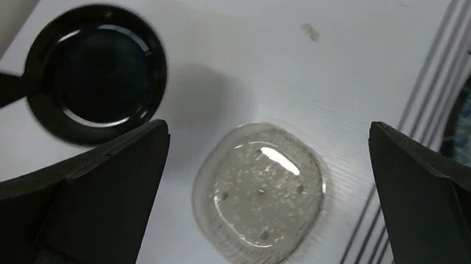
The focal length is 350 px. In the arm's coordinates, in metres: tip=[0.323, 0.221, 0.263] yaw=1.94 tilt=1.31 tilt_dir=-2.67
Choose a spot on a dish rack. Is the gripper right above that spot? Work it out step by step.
Dish rack: at (451, 42)
Going straight down, the gripper lands at: (356, 193)
Offset right in the picture ≈ 0.116 m
Offset up in the picture ≈ 0.153 m
Picture right, in the arm's axes = (cos(yaw), sin(yaw)) = (cos(1.94), sin(1.94)) = (-0.361, 0.933)
Picture up, in the arm's axes = (-sin(yaw), cos(yaw)) = (-0.933, -0.361)
Move = offset right * picture right + offset up * picture up = 0.116 * (-0.361, 0.933) + 0.153 * (-0.933, -0.361) = (-0.185, 0.053) m
Goal = tip + move = (0.323, 0.221) + (-0.185, 0.053) = (0.138, 0.274) m
Length of the move = sqrt((-0.185)^2 + 0.053^2) = 0.192 m
Lined up (within 0.02 m)? 0.192 >= 0.02, so no
